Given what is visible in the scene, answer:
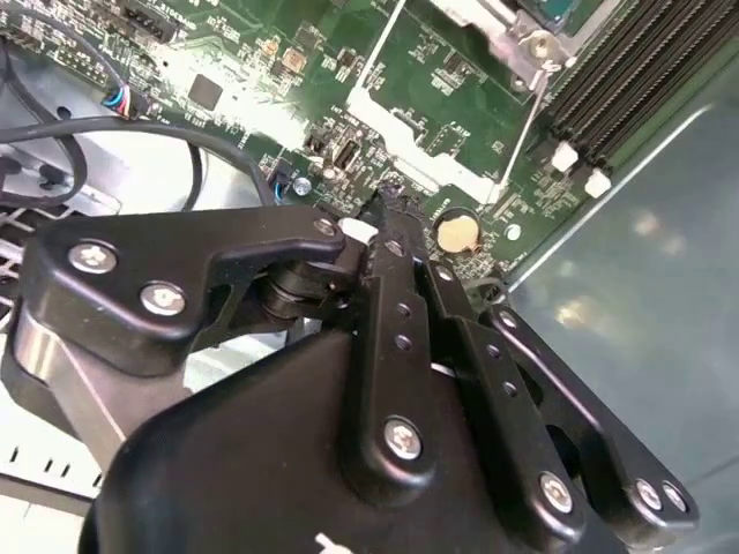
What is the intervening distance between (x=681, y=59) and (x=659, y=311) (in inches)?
3.86

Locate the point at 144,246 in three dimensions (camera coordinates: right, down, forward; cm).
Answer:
(-3.8, -0.5, 7.8)

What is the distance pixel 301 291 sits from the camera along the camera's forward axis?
10.8 cm

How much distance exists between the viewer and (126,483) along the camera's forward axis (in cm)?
5.1

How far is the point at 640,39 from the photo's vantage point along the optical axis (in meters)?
0.169

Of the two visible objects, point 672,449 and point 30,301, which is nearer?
point 30,301

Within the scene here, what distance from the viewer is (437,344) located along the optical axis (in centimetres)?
11.0

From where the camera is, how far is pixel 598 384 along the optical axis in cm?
16.6

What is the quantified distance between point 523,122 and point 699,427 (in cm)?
12.4

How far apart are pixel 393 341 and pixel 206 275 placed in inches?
1.40

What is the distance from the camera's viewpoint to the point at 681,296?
155mm

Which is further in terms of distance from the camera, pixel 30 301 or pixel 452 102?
pixel 452 102

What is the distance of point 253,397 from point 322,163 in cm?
14.2

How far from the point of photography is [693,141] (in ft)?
0.593

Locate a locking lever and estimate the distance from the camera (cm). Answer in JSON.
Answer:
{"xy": [527, 127], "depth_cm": 18.7}

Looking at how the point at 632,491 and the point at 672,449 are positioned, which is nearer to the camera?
the point at 632,491

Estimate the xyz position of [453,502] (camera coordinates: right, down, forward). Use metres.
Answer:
(0.013, 0.034, 0.069)

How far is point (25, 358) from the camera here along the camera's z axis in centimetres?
7.1
